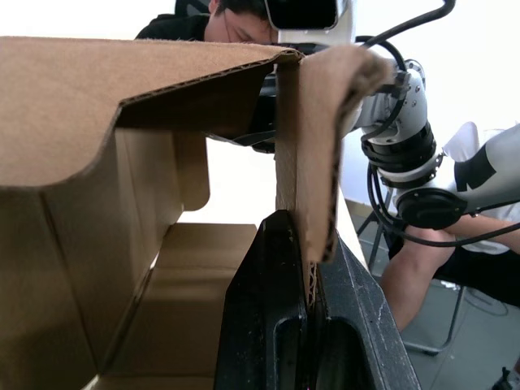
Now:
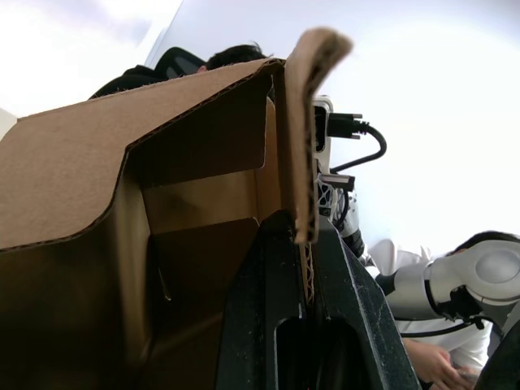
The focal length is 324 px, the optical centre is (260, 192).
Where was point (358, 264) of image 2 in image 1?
on the gripper
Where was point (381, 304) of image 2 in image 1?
on the gripper
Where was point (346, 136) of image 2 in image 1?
out of view
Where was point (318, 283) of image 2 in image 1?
on the gripper
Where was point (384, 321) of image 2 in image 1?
on the gripper
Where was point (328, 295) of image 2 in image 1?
on the gripper
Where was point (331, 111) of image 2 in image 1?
out of view
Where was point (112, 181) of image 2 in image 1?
on the gripper
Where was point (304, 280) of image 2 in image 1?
on the gripper
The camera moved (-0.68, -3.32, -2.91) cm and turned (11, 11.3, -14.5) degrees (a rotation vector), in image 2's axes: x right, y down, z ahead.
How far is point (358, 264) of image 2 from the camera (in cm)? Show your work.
In image 1: it moves with the camera, so can't triangulate
Estimated depth ≈ 7.1 cm
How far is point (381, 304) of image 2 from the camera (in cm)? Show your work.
In image 1: it moves with the camera, so can't triangulate
Estimated depth ≈ 6.4 cm
